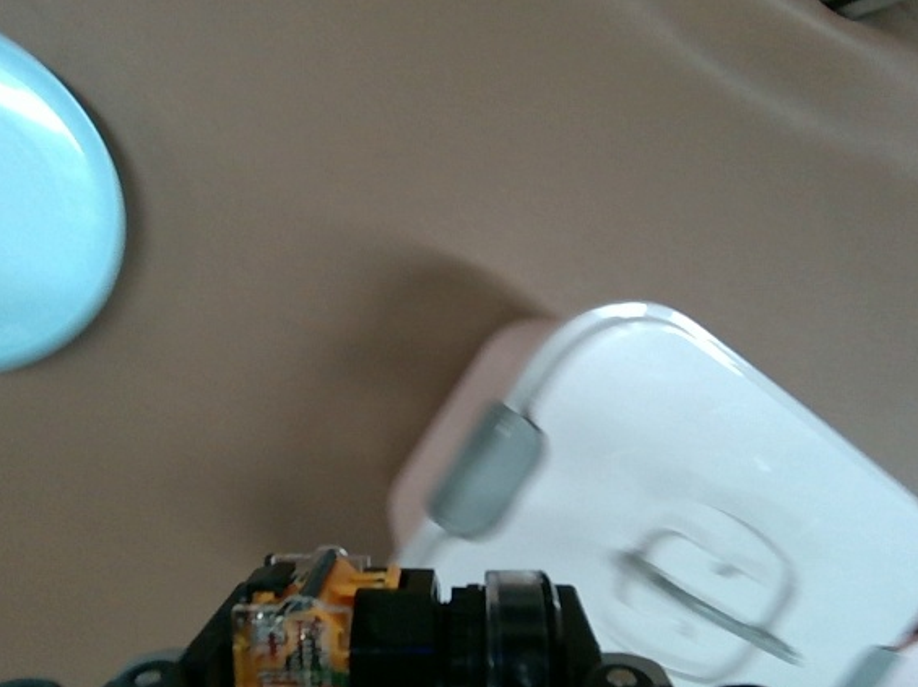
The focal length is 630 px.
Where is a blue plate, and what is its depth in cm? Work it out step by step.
Position in the image: (0, 210)
Endpoints: (22, 51), (22, 366)
Apparent size = 366 - 51 = 315 px
Physical size ≈ 17.0 cm
Depth = focal length × physical size / apparent size = 630 × 17.0 / 315 = 34.0 cm
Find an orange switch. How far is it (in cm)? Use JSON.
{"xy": [291, 681], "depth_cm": 12.3}
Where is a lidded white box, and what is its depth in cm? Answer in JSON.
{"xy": [699, 517], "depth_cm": 34.0}
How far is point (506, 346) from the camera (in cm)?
39.9
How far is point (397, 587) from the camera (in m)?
0.135
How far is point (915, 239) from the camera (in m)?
0.517
